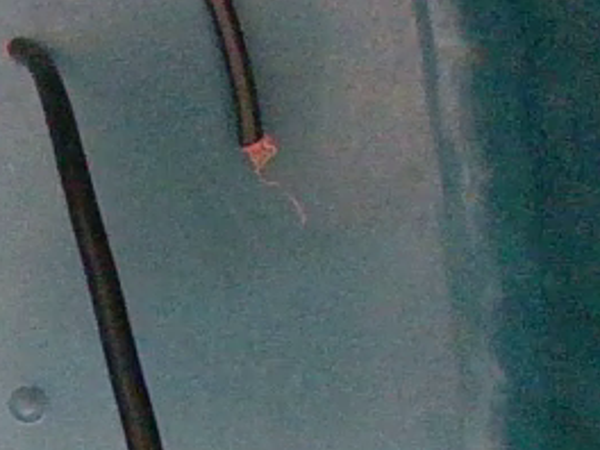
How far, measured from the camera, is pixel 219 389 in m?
0.127

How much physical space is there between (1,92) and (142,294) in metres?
0.033

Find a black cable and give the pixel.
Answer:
[107,342]

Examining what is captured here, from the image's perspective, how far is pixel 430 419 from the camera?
13.0 cm

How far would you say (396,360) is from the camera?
0.128 metres

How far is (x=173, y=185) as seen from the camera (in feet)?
0.396

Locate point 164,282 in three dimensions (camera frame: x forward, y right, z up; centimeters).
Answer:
(12.3, -1.9, -0.8)

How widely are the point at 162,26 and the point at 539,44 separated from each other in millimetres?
46

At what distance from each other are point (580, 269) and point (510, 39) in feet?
0.095

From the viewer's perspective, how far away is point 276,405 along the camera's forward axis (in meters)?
0.128

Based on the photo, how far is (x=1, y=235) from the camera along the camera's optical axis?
0.391 feet

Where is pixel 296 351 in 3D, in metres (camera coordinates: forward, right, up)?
(0.127, -0.001, -0.018)

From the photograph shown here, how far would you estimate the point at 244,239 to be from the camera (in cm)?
12.3

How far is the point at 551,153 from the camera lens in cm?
11.5

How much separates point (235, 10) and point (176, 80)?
0.011 metres
